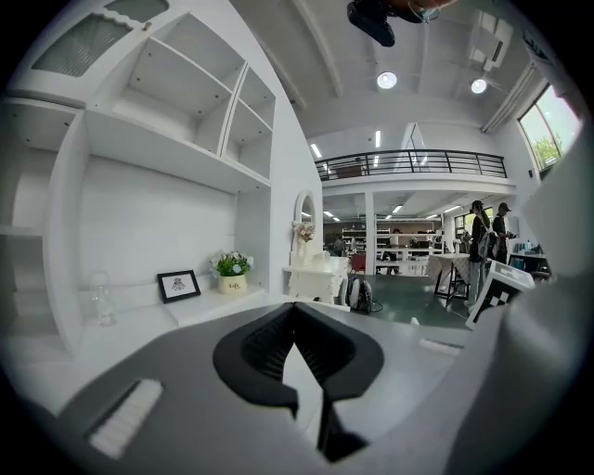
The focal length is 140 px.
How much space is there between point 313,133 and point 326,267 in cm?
550.9

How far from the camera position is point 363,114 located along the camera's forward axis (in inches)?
147.66

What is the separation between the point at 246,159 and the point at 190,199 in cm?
37.5

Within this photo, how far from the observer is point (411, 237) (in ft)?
12.61

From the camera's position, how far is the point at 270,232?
0.64 meters

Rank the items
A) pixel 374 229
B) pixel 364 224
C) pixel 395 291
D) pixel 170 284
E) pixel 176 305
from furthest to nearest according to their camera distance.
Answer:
pixel 364 224
pixel 374 229
pixel 395 291
pixel 170 284
pixel 176 305

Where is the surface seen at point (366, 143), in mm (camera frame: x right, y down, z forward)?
(2767, -3549, 4467)

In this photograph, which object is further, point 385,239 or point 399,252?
point 385,239

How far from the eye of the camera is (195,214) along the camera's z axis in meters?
0.54

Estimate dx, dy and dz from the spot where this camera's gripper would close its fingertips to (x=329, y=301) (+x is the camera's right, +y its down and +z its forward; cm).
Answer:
(27.6, 46.9, 92.1)

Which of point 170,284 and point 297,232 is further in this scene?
point 297,232

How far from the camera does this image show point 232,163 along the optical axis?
42.9cm

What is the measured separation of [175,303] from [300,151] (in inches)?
72.99

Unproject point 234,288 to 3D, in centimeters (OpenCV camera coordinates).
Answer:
(-25.0, 22.5, 53.9)

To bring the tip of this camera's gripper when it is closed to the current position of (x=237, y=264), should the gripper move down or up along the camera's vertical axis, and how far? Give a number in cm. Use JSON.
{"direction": "down", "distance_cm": 6.5}

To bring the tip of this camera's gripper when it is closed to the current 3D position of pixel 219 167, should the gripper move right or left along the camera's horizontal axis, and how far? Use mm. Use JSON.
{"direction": "left", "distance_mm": 268}

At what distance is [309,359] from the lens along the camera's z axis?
80 mm

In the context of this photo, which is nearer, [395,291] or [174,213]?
[174,213]

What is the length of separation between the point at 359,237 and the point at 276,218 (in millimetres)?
4959

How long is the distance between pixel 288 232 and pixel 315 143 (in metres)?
5.27

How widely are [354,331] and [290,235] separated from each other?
1288 millimetres

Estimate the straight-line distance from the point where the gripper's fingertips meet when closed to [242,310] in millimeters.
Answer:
434

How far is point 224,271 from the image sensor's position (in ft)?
1.74

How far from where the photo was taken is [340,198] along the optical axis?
4619mm

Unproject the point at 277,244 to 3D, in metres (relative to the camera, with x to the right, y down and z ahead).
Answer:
(-0.138, 0.074, 1.120)

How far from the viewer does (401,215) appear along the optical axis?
210.36 inches

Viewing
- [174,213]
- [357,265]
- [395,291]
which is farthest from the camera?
[357,265]
